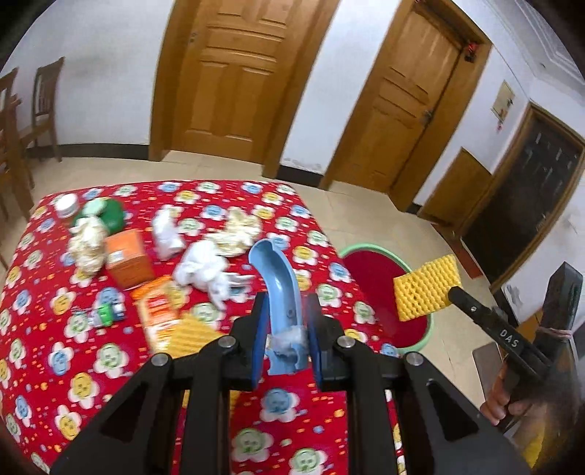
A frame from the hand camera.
Along the optical axis, the surface at (425,212) lies beyond the surface at (257,363) by 194.6 centimeters.
The distance of the surface at (175,257) from the surface at (286,301) is about 20.8 centimeters.
Of the surface at (286,301) and the surface at (459,348), the one nearer the lens is the surface at (286,301).
distance from the surface at (425,212) to the surface at (405,289) is roughly 224.4 centimeters
From the surface at (459,348) to the surface at (257,363) it is 152.9 centimeters.
In camera coordinates, the surface at (175,257) has a depth of 26.3 centimeters.
